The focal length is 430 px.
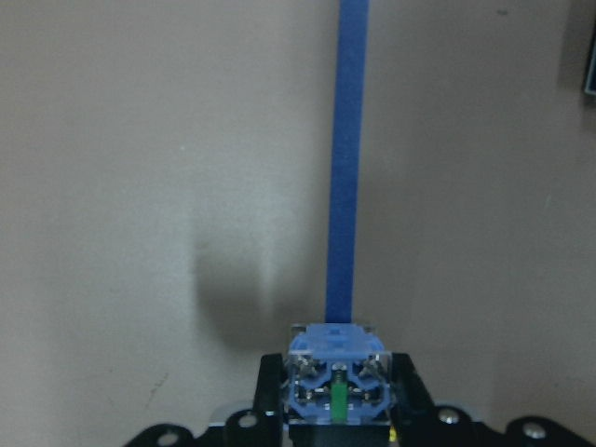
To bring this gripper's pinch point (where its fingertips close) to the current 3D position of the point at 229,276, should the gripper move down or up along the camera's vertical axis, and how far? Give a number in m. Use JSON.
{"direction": "up", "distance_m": 0.038}

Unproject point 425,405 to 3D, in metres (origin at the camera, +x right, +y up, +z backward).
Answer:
(0.034, -0.050, -0.119)

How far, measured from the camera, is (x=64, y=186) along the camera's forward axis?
0.519 feet

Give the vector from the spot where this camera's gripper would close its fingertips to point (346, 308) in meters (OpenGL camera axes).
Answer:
(0.005, 0.026, -0.004)

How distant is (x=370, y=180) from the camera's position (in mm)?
158

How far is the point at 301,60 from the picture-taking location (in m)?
0.152

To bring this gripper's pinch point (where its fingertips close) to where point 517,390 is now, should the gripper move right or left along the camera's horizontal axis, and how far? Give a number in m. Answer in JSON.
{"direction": "right", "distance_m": 0.072}

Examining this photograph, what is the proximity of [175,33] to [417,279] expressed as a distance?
0.125 meters

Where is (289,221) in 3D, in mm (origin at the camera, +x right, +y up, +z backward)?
(-4, 2, -160)

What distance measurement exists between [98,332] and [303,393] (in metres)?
0.084

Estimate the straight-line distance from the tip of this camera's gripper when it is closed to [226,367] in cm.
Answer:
4.1

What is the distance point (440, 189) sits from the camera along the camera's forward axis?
0.518 ft

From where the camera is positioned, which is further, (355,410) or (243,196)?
(243,196)

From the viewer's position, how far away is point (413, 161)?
0.157m

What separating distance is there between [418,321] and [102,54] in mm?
151

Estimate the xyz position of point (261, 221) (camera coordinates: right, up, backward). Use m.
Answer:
(-0.015, 0.002, -0.160)

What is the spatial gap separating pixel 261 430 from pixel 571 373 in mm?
129

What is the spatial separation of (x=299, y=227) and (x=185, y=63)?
0.071 meters

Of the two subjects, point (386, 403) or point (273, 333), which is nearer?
point (386, 403)

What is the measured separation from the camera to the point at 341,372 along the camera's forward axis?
0.136 metres

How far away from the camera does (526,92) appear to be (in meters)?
0.153

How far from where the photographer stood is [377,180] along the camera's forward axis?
0.517ft

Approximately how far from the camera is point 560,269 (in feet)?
0.530

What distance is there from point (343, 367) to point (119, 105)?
119 millimetres

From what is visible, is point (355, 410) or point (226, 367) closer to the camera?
point (355, 410)
